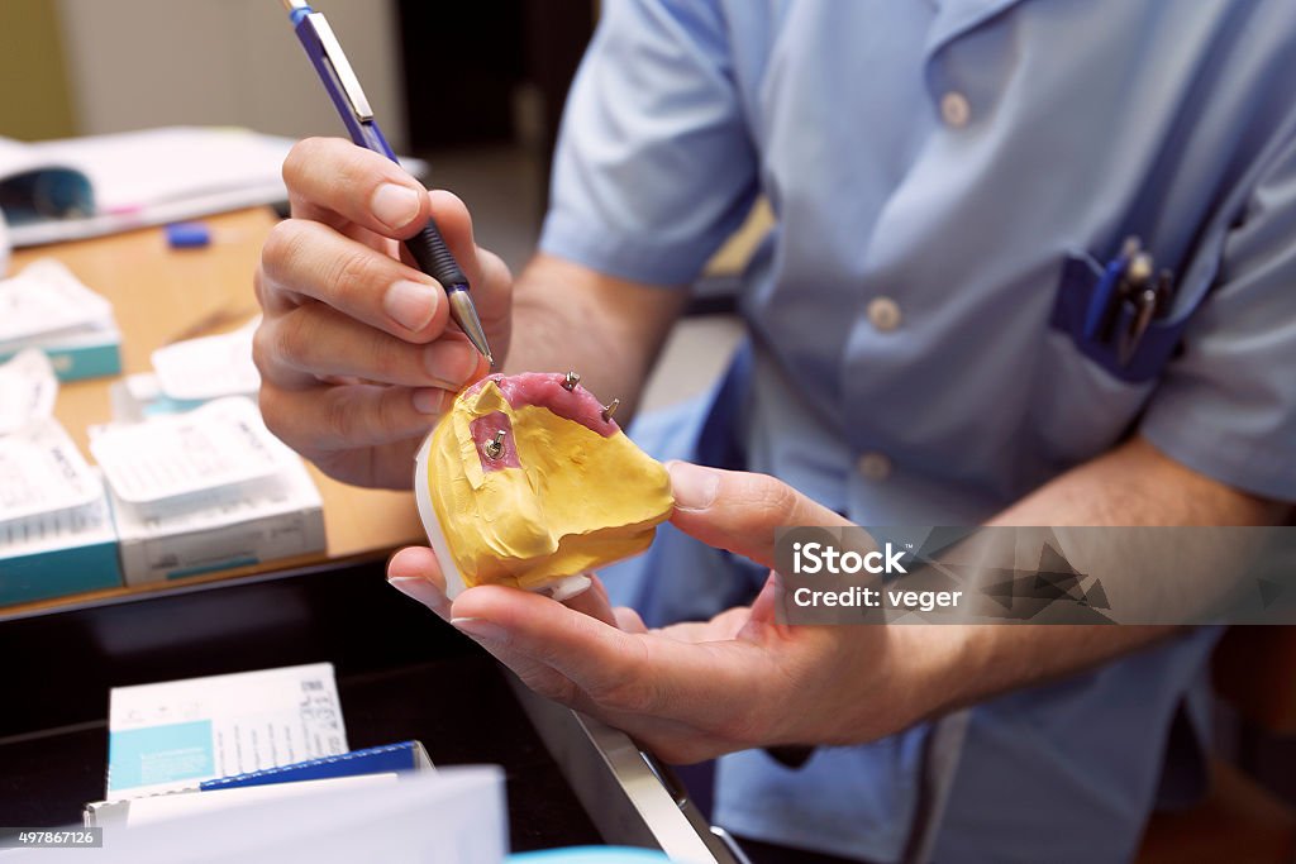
Input: Can you tell how far the white cardboard box at pixel (220, 528) is from the camera? Reply in plain English.
Output: Around 0.535 m.
Input: what depth is the yellow plaster dental model at pixel (535, 486) at
Reply in plain English.
Output: About 0.465 m from the camera.
Input: Need depth of pixel (558, 569) from the camera. Reply in plain English.
Output: Roughly 0.459 m from the viewpoint.
Input: Which is farther from the spot the photo was taken from, pixel (318, 544) or pixel (1037, 99)? Reply in plain English.
Output: pixel (1037, 99)
Input: Pixel (823, 30) — depth? Reply in plain English.
Output: The depth is 0.683 m.
Input: Please give distance of the yellow plaster dental model at pixel (535, 486) from the white cardboard box at pixel (220, 528). Reply in plain English.
Output: Around 0.120 m, point to point.
